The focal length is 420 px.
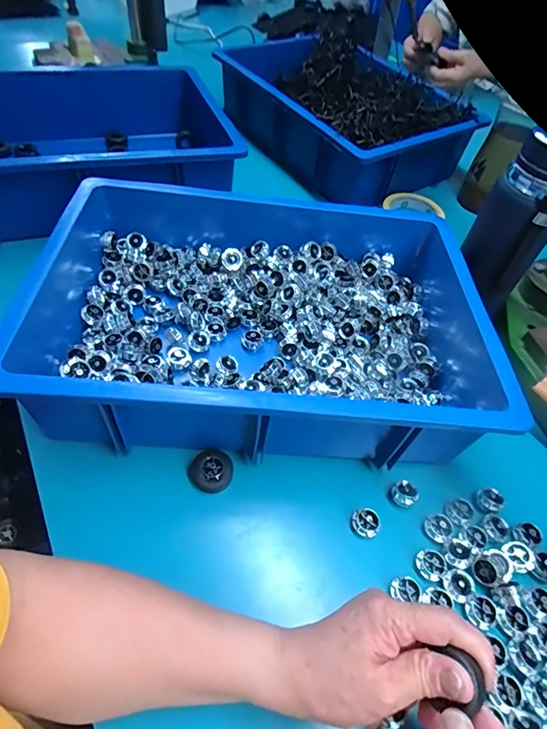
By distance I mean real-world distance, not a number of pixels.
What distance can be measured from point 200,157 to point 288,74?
1.825 feet

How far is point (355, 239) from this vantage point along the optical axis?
0.581 meters

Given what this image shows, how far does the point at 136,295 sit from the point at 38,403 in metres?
0.182

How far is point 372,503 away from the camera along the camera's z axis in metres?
0.409

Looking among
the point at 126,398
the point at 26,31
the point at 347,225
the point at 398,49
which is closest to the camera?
the point at 126,398

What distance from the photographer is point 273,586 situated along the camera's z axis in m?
0.353

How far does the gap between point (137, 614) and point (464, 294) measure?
0.429 m

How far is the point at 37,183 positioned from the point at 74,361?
0.348m

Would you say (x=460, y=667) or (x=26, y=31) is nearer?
(x=460, y=667)

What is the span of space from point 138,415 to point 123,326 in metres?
0.175

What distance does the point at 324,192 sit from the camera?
770mm

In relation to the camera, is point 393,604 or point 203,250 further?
point 203,250

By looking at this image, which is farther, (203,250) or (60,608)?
(203,250)

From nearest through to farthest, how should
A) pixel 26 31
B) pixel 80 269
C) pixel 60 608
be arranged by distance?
pixel 60 608 → pixel 80 269 → pixel 26 31

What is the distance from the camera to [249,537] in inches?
14.92

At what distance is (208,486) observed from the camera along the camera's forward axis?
392mm

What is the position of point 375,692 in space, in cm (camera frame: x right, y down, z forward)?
(5.8, 18.5, 24.0)

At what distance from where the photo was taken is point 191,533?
1.260ft

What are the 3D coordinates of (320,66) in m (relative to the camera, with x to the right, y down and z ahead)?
(0.098, -0.620, 0.883)

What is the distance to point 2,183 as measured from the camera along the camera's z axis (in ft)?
1.918

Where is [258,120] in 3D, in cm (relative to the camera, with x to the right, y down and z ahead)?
(-3.1, -50.2, 87.6)

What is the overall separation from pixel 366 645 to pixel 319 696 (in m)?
0.039

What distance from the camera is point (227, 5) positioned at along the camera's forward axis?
1741 millimetres
